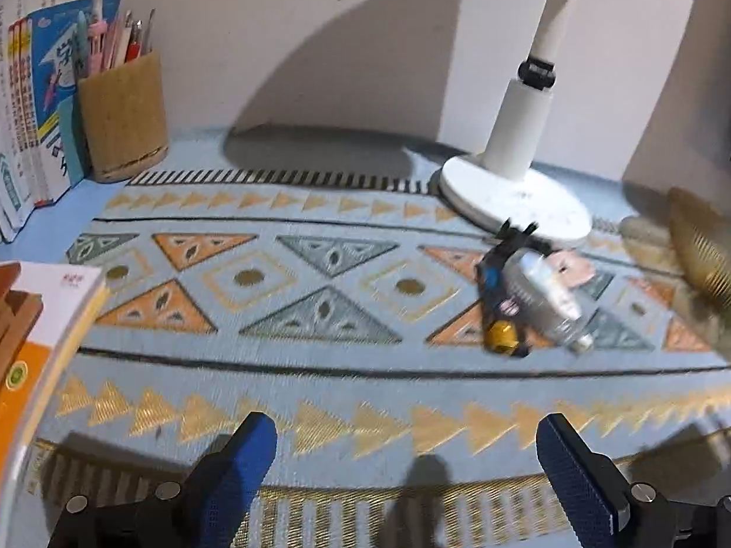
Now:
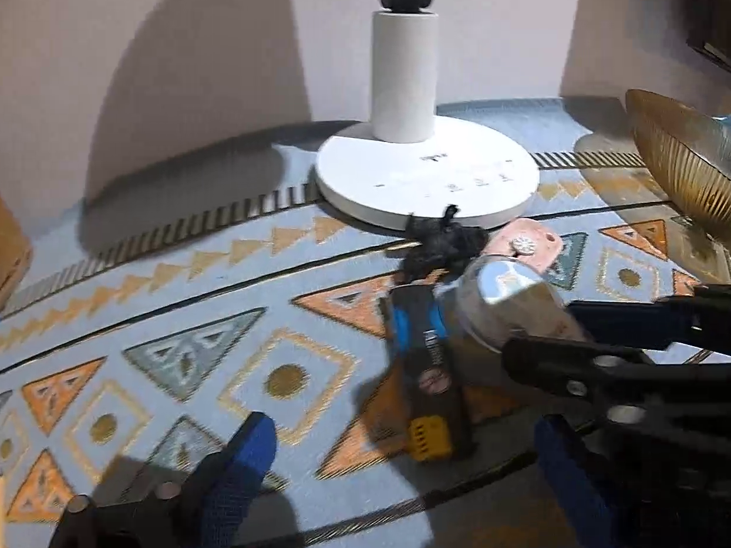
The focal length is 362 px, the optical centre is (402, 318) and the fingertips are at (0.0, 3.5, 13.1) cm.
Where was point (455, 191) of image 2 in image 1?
[535, 217]
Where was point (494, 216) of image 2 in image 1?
[558, 241]
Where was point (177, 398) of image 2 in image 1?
[325, 275]
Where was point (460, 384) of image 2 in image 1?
[522, 318]
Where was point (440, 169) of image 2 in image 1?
[525, 203]
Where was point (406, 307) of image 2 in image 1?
[496, 267]
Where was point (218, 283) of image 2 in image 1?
[362, 220]
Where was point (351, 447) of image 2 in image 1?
[448, 333]
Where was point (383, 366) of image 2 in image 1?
[474, 299]
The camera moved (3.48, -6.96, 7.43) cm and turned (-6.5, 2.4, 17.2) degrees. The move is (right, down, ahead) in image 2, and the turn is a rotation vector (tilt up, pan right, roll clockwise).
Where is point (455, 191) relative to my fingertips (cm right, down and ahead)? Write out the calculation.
Match in image 1: (535, 217)
Lens distortion: too large to triangulate
Depth by eye ≈ 20.4 cm
Right of the camera ≈ 3.1 cm
Down from the camera ≈ -7.5 cm
Offset = (right, down, depth) - fingertips = (3.1, -7.5, 20.4) - (0.0, 3.5, 13.1) = (3.1, -11.0, 7.3) cm
Between the fingers? no
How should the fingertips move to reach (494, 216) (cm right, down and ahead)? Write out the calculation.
Match in image 1: (558, 241)
Lens distortion: too large to triangulate
Depth by eye ≈ 19.6 cm
Right of the camera ≈ 5.2 cm
Down from the camera ≈ -5.8 cm
Offset = (right, down, depth) - fingertips = (5.2, -5.8, 19.6) - (0.0, 3.5, 13.1) = (5.2, -9.3, 6.5) cm
Between the fingers? no
